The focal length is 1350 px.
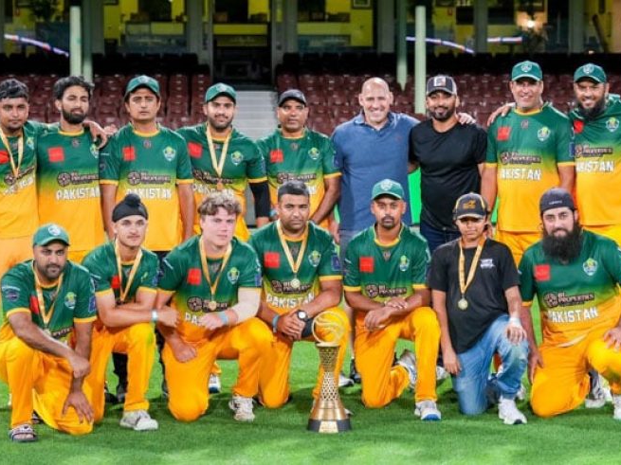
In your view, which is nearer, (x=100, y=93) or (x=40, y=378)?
(x=40, y=378)

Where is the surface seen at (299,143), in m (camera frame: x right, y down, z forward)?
(-0.08, -0.65, 9.76)

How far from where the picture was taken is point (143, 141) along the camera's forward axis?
9.09 m

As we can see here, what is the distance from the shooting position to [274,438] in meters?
7.64

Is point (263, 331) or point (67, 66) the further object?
point (67, 66)

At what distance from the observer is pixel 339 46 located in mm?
31836

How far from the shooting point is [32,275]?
7.77 meters

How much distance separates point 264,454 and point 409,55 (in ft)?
82.7

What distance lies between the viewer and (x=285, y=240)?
8.69 m

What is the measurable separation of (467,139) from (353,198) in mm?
957

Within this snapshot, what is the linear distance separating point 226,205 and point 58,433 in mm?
1665

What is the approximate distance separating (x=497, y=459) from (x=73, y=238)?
3392 millimetres

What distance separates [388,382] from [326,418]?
92cm

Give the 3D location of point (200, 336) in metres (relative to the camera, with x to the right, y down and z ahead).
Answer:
(-0.69, 0.65, 8.46)

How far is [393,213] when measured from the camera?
8591 mm

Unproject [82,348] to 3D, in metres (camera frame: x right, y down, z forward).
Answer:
(-1.33, 0.67, 7.84)

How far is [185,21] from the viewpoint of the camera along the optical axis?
3144cm

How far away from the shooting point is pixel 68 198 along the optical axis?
8.89m

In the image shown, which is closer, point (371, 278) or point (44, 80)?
point (371, 278)

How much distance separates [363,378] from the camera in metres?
8.66

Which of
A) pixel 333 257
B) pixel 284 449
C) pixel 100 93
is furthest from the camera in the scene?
pixel 100 93

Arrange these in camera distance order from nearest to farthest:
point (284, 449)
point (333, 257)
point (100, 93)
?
point (284, 449)
point (333, 257)
point (100, 93)

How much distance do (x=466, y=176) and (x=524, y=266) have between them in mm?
1240
